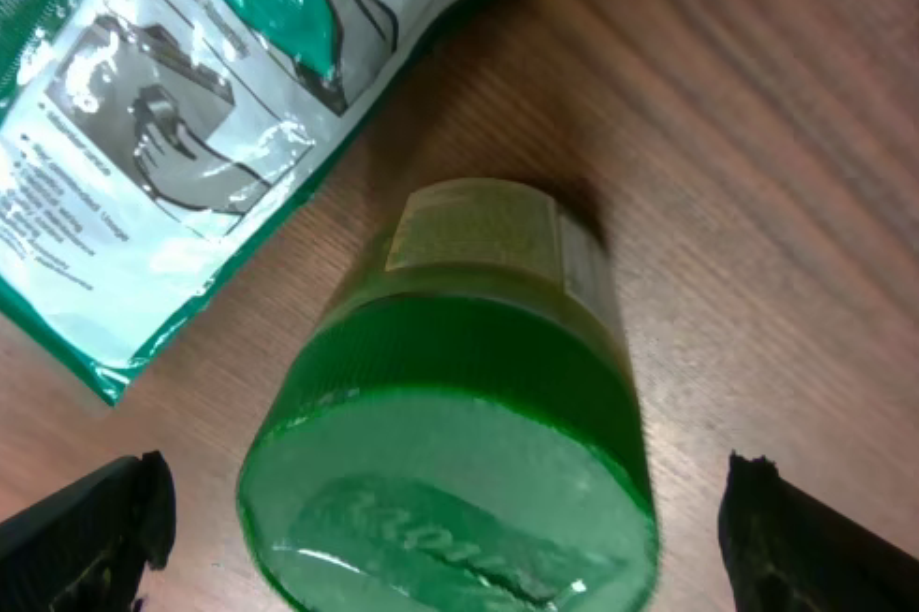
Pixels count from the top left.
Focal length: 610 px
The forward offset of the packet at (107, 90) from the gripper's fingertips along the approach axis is 6.7 cm.
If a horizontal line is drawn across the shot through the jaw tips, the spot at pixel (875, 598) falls below it.
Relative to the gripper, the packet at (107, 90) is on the left.
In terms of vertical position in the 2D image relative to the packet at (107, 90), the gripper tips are further down.
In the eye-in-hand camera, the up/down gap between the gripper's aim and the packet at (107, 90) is 5.2 cm up.
